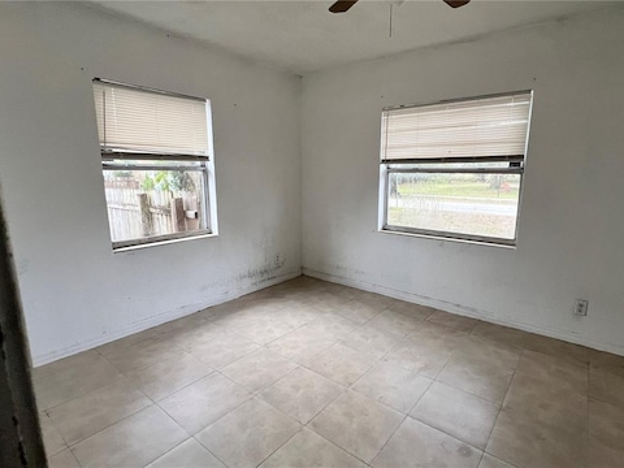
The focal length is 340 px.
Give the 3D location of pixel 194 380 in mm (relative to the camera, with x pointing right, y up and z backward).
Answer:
(-761, -962, -2304)

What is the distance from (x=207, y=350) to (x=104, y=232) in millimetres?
1190

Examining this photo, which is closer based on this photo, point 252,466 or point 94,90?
point 252,466

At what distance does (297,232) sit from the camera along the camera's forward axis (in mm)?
4295

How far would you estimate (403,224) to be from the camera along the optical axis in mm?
3524

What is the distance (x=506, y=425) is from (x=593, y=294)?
139cm

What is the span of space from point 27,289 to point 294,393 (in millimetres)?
1892

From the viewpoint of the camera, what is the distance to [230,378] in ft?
7.57

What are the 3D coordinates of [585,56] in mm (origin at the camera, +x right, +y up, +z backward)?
(1967, 1272, -2280)

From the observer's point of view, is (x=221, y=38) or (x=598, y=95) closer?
(x=598, y=95)

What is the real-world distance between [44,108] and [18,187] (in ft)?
1.77

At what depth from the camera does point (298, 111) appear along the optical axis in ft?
13.2

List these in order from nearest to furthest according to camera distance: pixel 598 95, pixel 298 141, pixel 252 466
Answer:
pixel 252 466
pixel 598 95
pixel 298 141

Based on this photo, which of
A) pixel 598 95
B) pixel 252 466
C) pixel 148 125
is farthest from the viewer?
pixel 148 125

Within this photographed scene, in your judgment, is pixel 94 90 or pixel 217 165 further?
pixel 217 165

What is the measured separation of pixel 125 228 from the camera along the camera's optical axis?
289 cm

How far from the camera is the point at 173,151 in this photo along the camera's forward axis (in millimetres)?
3066

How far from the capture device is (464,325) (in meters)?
2.92

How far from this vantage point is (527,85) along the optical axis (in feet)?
8.33

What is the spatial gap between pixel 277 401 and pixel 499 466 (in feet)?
4.01

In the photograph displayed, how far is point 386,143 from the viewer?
3431 mm

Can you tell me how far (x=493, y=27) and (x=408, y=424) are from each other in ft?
9.47

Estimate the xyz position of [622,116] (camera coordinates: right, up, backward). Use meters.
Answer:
(2.15, 0.82, -2.18)
